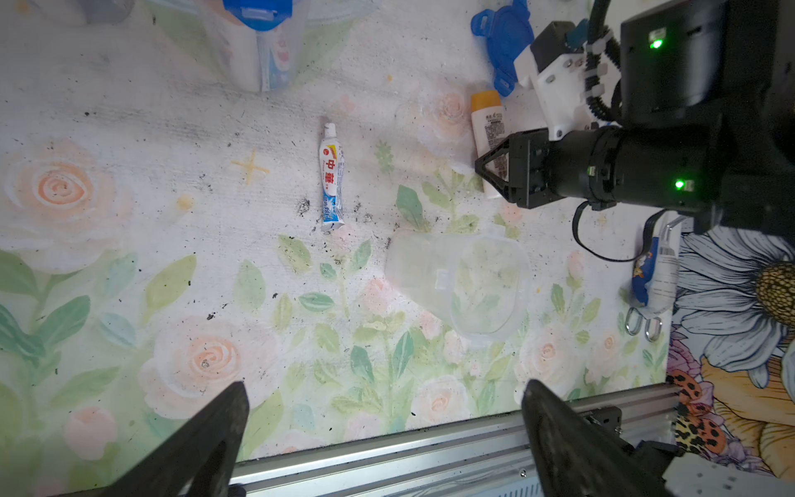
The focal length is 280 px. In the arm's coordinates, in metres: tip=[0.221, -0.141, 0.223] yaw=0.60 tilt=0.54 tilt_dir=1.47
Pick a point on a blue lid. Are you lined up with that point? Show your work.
Blue lid: pixel (506, 30)
Where the gripper would land: (315, 280)
Gap right in the image ≈ 0.251 m
Gap up in the image ≈ 0.292 m
Image right, in the arm's axes = (cos(yaw), sin(yaw)) = (cos(0.60), sin(0.60)) = (0.825, 0.565)
Image up, in the arm's axes = (-sin(yaw), cos(yaw)) = (-0.565, 0.825)
Move = gap right × image right + gap up × image up = 0.251 × (0.825, 0.565) + 0.292 × (-0.565, 0.825) = (0.042, 0.383) m
Target = tip + move = (0.221, -0.141) + (0.042, 0.383) = (0.263, 0.242) m
Distance to move = √(0.042² + 0.383²) = 0.385 m
Lined up (within 0.02 m)? 0.385 ≥ 0.02, so no
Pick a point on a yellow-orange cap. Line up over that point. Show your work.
Yellow-orange cap: pixel (487, 99)
Where the gripper would land: (315, 280)
Gap right in the image ≈ 0.204 m
Gap up in the image ≈ 0.195 m
Image right, in the arm's axes = (cos(yaw), sin(yaw)) = (cos(0.60), sin(0.60)) = (0.825, 0.565)
Image up, in the arm's axes = (-sin(yaw), cos(yaw)) = (-0.565, 0.825)
Move = gap right × image right + gap up × image up = 0.204 × (0.825, 0.565) + 0.195 × (-0.565, 0.825) = (0.058, 0.276) m
Target = tip + move = (0.221, -0.141) + (0.058, 0.276) = (0.279, 0.135) m
Distance to move = √(0.058² + 0.276²) = 0.282 m
Already lined up (within 0.02 m)? 0.282 ≥ 0.02, so no
